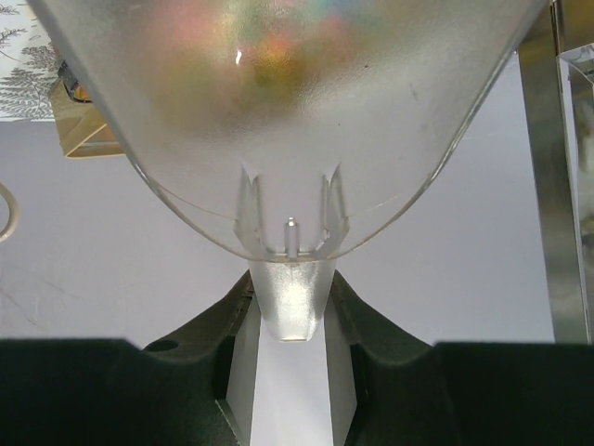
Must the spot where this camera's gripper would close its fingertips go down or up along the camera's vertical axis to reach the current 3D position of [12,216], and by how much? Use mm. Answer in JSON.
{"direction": "up", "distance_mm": 28}

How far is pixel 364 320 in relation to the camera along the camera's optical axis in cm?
9.0

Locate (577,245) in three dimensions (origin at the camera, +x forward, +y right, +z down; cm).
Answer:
(23.1, 18.0, 1.2)

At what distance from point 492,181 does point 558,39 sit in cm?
43.5

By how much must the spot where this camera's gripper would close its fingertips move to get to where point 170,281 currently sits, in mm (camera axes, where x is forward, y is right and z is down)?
(421, -198, 65)

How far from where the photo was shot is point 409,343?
7.3 centimetres

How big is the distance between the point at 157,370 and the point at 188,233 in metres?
0.574

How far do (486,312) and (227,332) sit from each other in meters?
0.676

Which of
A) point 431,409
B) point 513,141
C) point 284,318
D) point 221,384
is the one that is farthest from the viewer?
point 513,141

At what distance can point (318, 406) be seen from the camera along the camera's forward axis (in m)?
0.772

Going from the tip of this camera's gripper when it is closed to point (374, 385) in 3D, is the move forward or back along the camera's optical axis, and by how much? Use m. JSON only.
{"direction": "back", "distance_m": 0.099}

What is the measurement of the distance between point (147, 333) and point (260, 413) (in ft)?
0.931

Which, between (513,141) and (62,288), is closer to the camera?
(62,288)

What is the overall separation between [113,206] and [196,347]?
0.502m

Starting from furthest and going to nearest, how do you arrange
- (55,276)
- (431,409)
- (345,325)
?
(55,276) → (345,325) → (431,409)

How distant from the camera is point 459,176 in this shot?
2.104 ft

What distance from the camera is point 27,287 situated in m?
0.434

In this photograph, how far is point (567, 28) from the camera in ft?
0.679

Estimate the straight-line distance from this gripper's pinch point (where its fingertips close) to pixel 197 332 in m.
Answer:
0.071

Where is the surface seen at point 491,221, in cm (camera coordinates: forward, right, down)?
(61.8, 33.1, -1.0)

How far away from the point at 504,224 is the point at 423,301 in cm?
21.2

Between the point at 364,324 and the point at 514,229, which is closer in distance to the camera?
the point at 364,324

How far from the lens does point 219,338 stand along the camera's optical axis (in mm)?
77

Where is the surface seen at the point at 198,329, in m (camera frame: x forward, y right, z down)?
(0.083, -0.023, 0.023)

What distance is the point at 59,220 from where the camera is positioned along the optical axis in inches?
18.12

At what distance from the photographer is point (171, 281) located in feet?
1.874

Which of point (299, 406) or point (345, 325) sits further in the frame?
point (299, 406)
